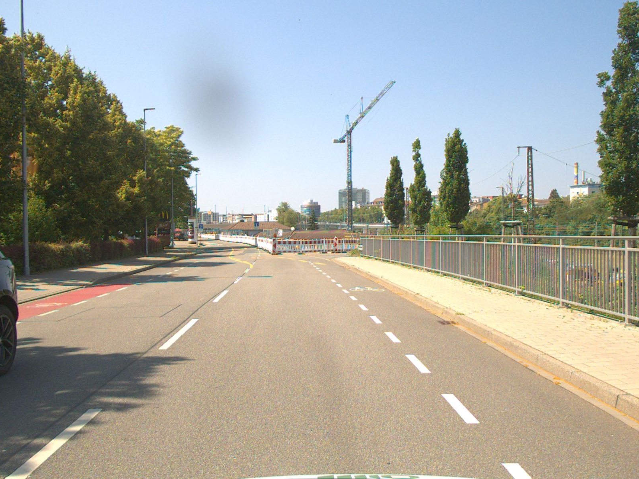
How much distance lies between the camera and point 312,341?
30.7 feet

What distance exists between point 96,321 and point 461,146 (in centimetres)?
1881

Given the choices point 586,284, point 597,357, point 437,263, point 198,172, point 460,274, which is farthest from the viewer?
point 198,172

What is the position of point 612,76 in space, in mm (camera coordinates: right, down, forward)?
(6068, -3234, 13229)

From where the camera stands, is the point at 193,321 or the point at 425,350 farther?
the point at 193,321

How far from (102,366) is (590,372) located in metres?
5.43

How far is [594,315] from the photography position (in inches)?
424

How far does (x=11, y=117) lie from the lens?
22.2 m

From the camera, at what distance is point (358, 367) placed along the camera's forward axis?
7596mm

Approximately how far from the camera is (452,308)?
12.7 meters

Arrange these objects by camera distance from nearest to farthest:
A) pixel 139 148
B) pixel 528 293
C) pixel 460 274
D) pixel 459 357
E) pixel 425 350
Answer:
pixel 459 357, pixel 425 350, pixel 528 293, pixel 460 274, pixel 139 148

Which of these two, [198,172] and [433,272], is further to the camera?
[198,172]

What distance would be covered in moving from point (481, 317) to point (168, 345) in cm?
531

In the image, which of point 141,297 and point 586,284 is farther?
point 141,297

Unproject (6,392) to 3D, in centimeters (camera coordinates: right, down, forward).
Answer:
(-306, 143, 640)

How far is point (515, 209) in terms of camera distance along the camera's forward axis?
2045cm

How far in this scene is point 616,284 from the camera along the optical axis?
10.4 metres

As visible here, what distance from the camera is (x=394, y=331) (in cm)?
1036

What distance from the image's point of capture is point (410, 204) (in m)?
34.4

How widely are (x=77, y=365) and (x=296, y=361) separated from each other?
8.55ft

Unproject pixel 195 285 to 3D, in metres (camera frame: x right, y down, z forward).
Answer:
(-3.88, 1.36, 20.37)

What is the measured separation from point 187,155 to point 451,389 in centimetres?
7316

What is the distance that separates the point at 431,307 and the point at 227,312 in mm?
4407
